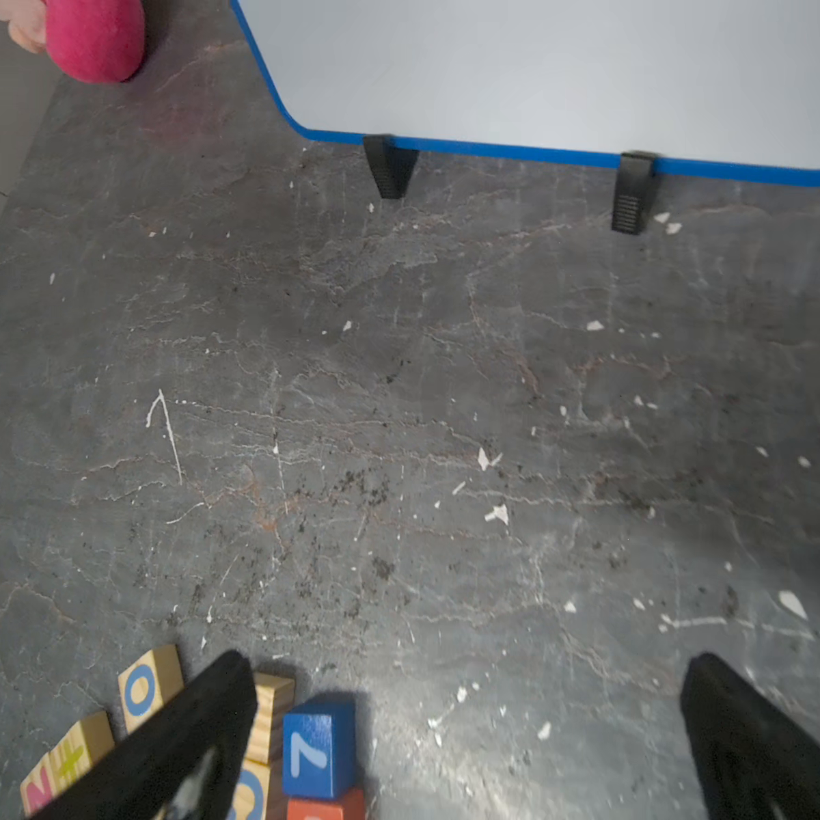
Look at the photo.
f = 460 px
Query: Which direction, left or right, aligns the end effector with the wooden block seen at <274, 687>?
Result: The side of the gripper that the wooden block seen at <274, 687> is on is the left.
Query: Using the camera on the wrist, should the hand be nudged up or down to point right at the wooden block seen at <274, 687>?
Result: Judging by the wrist camera, the tool tip reaches alignment with the wooden block seen at <274, 687> by moving down.
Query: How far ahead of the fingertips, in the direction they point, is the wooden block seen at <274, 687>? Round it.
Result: For the fingertips to be even with the wooden block seen at <274, 687>, the arm must advance 0.08 m.
